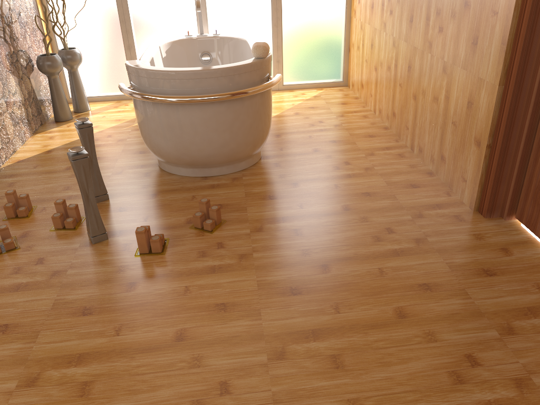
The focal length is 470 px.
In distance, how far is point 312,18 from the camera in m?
4.40

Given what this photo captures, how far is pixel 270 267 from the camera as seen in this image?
2072 mm

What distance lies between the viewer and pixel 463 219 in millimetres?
2370

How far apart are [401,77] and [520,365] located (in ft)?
7.29

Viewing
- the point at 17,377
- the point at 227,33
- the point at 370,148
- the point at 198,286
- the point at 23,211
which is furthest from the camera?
the point at 227,33

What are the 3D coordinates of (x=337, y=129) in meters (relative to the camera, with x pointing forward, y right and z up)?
(3.59, 0.52, 0.56)

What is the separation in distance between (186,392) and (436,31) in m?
2.33

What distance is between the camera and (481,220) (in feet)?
7.73

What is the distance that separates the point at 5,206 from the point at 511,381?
247cm

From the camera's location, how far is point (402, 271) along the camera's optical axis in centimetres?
201

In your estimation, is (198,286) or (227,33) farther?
(227,33)

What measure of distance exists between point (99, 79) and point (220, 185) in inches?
93.3

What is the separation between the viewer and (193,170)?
114 inches

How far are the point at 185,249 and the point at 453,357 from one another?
1235 millimetres

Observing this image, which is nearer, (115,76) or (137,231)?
(137,231)

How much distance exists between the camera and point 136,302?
1.89m

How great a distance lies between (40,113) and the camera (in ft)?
12.6

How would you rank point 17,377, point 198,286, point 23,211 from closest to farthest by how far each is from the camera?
point 17,377 → point 198,286 → point 23,211

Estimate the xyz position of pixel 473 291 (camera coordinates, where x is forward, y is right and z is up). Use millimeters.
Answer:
(1880, 819, -359)

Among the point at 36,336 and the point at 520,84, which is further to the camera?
the point at 520,84

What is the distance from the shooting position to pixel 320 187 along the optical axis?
8.99ft

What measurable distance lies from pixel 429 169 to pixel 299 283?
1.39 meters

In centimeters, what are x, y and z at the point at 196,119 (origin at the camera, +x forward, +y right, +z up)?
(259, -40, 46)
